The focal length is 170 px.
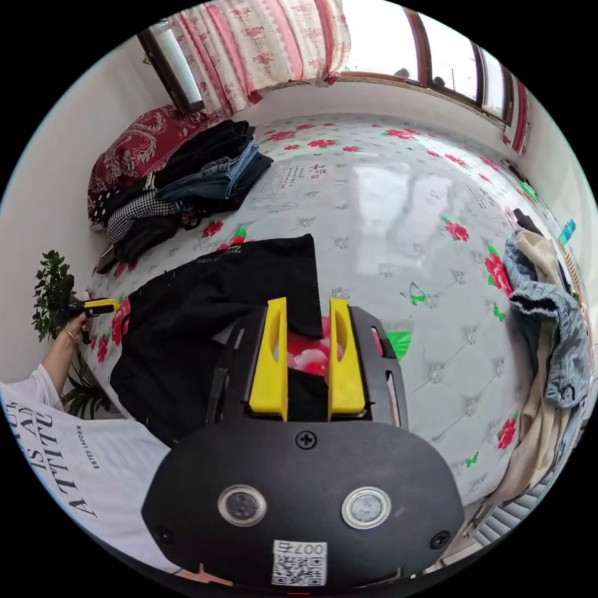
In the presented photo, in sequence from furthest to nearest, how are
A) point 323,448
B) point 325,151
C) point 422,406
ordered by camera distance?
point 325,151, point 422,406, point 323,448

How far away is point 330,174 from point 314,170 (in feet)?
0.217

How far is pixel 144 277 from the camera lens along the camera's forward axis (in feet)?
1.552

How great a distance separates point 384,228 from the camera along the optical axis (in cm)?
35.6

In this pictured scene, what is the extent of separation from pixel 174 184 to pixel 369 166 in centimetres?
64.3

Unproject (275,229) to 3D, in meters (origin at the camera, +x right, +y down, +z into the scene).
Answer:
(-0.059, -0.174, 0.416)

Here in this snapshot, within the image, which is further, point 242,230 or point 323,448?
point 242,230

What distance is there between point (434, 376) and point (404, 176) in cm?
58.6

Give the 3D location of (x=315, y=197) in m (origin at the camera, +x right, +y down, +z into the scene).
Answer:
(0.047, -0.285, 0.445)

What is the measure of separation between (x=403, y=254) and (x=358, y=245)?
0.318 feet

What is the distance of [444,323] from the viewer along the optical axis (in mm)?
247

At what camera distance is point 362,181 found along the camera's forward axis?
1.465 ft

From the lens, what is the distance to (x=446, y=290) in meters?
0.271

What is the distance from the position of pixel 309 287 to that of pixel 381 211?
282 millimetres

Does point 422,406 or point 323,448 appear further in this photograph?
point 422,406

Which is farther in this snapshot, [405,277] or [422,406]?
[405,277]

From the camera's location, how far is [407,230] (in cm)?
34.4

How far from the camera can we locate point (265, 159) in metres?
0.540

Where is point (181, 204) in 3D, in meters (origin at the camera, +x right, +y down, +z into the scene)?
(-0.418, -0.339, 0.493)

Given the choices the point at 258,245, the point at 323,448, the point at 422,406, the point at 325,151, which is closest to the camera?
the point at 323,448

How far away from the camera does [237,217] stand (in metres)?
0.474

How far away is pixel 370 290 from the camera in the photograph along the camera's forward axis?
11.89 inches

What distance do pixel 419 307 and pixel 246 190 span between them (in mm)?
600
